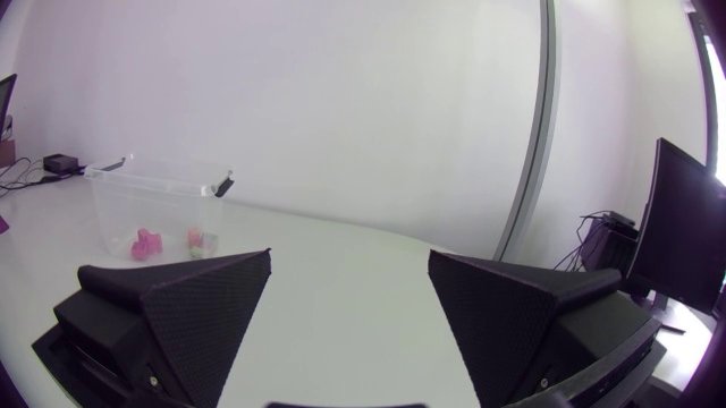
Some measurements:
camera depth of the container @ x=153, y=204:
31.9 centimeters.
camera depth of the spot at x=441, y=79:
72.0 centimeters.
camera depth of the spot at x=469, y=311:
7.0 centimeters.
